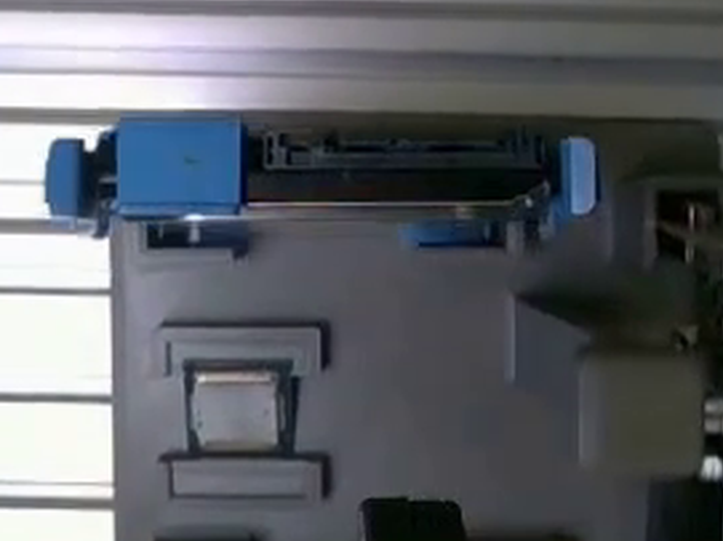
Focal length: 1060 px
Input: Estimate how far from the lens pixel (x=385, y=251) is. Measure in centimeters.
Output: around 37 cm
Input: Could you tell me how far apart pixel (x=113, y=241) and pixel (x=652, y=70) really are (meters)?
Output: around 0.20 m
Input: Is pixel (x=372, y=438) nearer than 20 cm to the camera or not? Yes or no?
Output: no
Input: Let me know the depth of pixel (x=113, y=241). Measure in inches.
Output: around 14 in
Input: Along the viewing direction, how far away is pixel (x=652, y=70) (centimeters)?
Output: around 38 cm
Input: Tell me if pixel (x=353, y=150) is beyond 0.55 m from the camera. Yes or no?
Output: no
